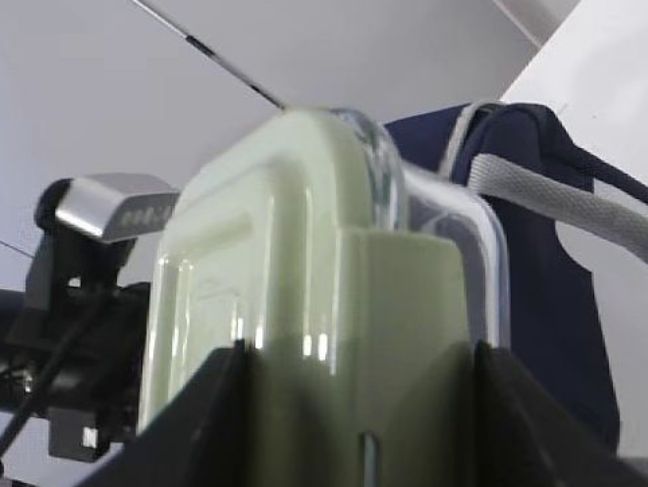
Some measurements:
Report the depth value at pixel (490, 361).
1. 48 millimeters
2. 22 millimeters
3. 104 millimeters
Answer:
3.
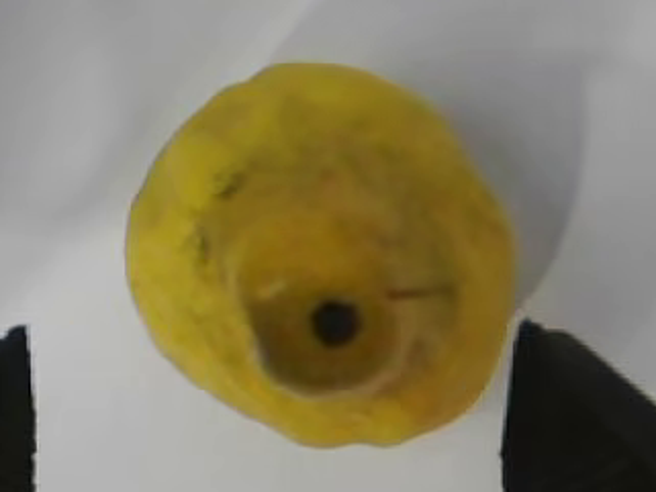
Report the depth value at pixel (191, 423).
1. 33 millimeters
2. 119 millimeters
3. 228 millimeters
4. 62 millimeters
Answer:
3.
